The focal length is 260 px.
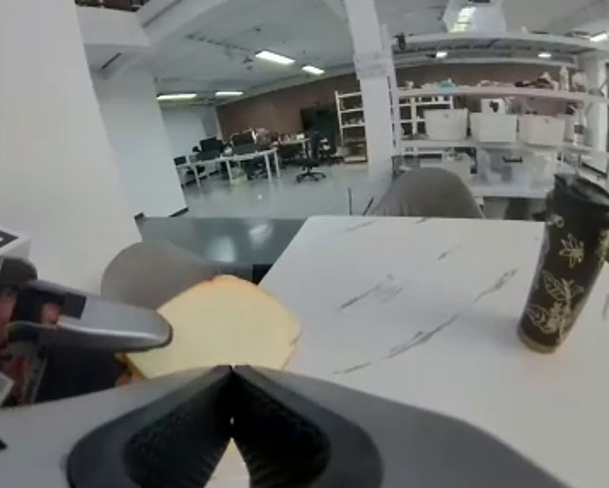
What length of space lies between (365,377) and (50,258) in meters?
0.996

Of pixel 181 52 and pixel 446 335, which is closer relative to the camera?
pixel 446 335

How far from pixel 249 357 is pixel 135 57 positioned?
4180 millimetres

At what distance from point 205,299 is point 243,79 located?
6135mm

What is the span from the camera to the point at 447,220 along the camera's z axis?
641mm

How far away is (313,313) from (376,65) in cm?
215.3

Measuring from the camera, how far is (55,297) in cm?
11.4

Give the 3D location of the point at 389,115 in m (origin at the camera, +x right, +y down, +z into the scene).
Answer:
(0.714, -1.006, 1.987)

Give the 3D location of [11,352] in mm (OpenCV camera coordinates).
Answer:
(-171, 70, 84)

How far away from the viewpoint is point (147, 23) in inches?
84.54

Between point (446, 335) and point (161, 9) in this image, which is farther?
point (161, 9)

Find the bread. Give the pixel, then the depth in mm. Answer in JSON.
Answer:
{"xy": [220, 321], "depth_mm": 198}

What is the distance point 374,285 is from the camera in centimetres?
43.9

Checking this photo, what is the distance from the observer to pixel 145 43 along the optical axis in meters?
2.251

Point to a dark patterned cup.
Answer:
[567,258]

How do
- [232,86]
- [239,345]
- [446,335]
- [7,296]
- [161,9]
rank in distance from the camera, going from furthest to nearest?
1. [232,86]
2. [161,9]
3. [446,335]
4. [239,345]
5. [7,296]

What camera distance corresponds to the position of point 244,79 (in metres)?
5.013

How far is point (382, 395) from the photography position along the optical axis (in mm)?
259

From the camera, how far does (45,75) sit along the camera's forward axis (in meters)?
0.522
